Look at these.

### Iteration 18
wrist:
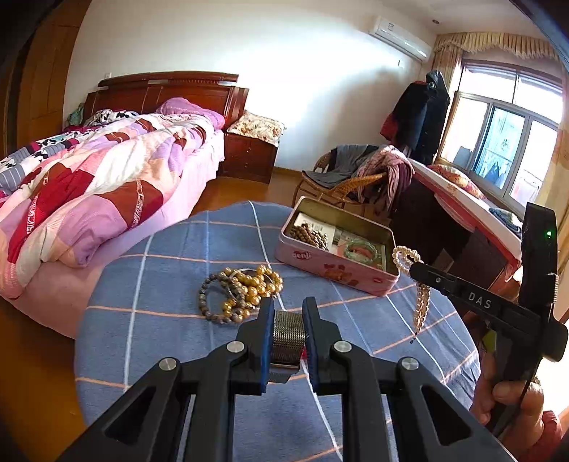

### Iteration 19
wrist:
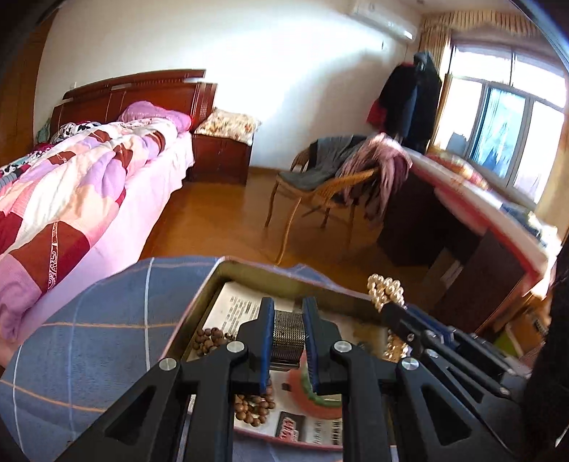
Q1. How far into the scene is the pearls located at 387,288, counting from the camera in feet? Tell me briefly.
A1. Looks like 0.5 feet.

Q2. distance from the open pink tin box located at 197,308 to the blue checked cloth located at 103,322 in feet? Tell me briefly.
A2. Estimated: 0.4 feet.

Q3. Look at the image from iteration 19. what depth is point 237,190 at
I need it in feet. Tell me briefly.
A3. Maybe 6.3 feet.

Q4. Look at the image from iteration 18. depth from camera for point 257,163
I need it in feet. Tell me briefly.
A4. About 7.0 feet from the camera.

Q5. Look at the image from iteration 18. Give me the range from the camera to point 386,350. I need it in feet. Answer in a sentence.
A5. It's 0.8 feet away.

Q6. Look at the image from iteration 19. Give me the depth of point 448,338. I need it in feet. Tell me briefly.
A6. Somewhere near 0.3 feet.

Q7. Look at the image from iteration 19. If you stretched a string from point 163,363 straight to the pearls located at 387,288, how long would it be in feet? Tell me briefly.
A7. Somewhere around 0.5 feet.

